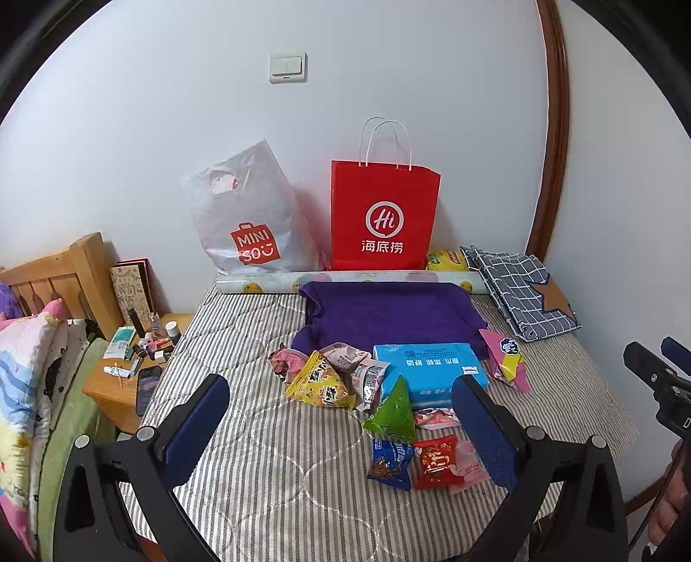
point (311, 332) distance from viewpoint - 17 in.
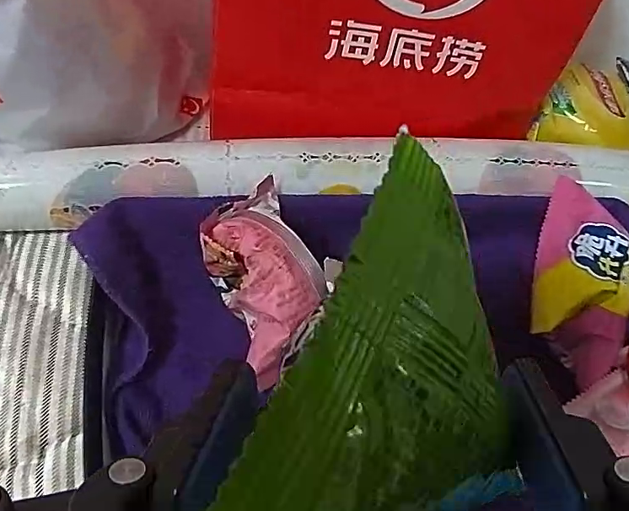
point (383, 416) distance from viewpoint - 3 in.
